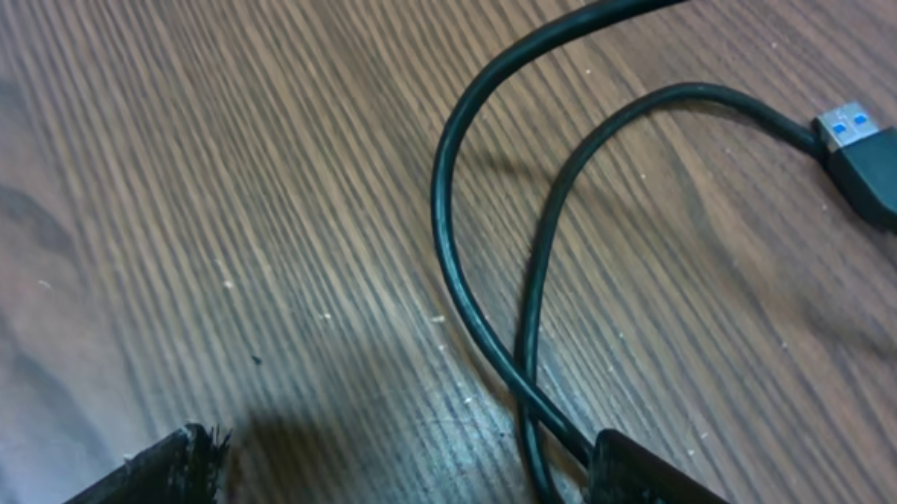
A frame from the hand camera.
[request] What's the left/right, up/down, in/out move that gets the jaws onto the plug at (864, 165)?
[reply] 12.9 centimetres to the right / 4.1 centimetres up / 6.9 centimetres forward
